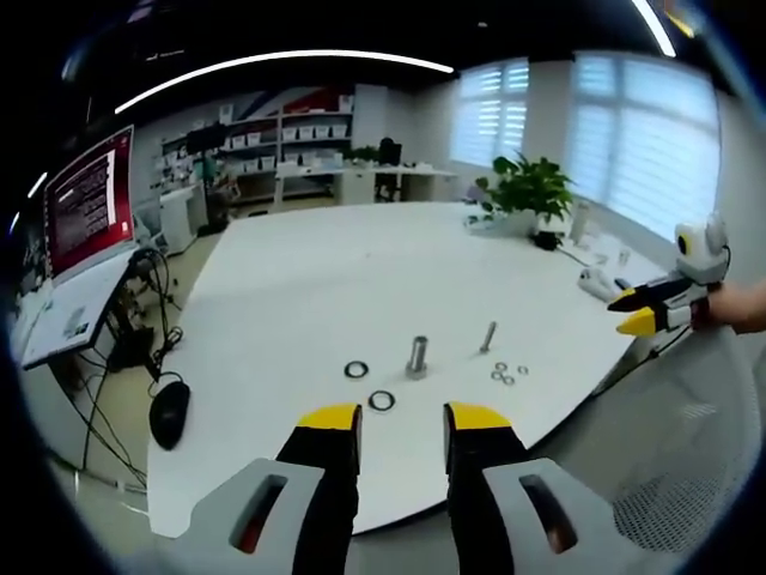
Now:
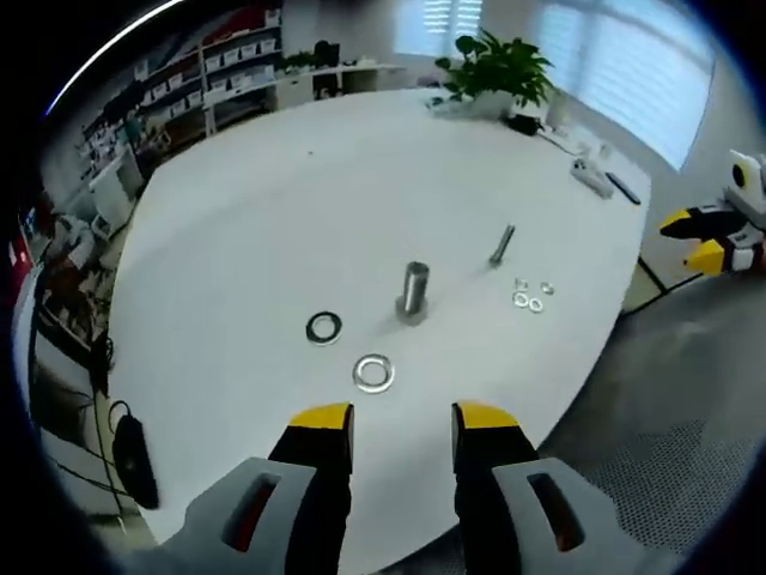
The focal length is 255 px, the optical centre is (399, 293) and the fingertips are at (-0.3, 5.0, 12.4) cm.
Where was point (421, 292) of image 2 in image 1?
[422, 356]
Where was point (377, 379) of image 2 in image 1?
[383, 406]
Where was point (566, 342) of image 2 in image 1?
[531, 407]
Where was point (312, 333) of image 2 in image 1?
[348, 372]
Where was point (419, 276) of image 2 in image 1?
[421, 344]
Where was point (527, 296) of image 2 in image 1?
[504, 374]
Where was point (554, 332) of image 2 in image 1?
[523, 399]
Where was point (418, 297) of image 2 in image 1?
[420, 359]
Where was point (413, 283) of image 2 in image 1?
[417, 349]
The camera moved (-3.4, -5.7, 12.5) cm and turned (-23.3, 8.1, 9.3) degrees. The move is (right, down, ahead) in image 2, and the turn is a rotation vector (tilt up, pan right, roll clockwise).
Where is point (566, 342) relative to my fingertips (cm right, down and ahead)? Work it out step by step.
Same point in image 1: (531, 407)
Lens distortion: noticeable, but triangulation still works here
With the camera's turn undone = (531, 407) rotated by (23.3, -8.1, -9.3) degrees = (487, 277)
Shift in x = 487 − 566 = -79 px
Pixels from centre = 487 − 399 = 88 px
Depth = (focal length × move right − pixels from centre × move ahead) ÷ shift = (255 × (-3.4) − 88 × 12.5) ÷ (-79) = (-867 − 1100) ÷ (-79) = -1967 ÷ (-79) = 24.9 cm
Right of the camera ≈ 19.7 cm
Down from the camera ≈ 5.7 cm
From the fingertips = (right, down, depth) − fingertips = (19.7, 5.7, 24.9) − (-0.3, 5.0, 12.4) = (20.0, 0.7, 12.5) cm
Between the fingers? no
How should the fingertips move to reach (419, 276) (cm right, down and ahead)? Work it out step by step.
Same point in image 1: (421, 344)
Lens distortion: small
With the camera's turn undone = (421, 344) rotated by (23.3, -8.1, -9.3) degrees = (384, 238)
Shift in y = 238 − 276 = -38 px
Pixels from centre = 238 − 293 = -55 px
Depth = (focal length × move down − pixels from centre × move ahead) ÷ shift = (255 × (-5.7) − (-55) × 12.5) ÷ (-38) = (-1453.5 − (-687.5)) ÷ (-38) = -766 ÷ (-38) = 20.2 cm
Right of the camera = (x − centre x) × depth ÷ focal length = (419 − 399) × 20.2 ÷ 255 = 1.6 cm
Down from the camera = (y − centre y) × depth ÷ focal length = (276 − 293) × 20.2 ÷ 255 = -1.3 cm
From the fingertips = (right, down, depth) − fingertips = (1.6, -1.3, 20.2) − (-0.3, 5.0, 12.4) = (1.9, -6.3, 7.8) cm
Between the fingers? no
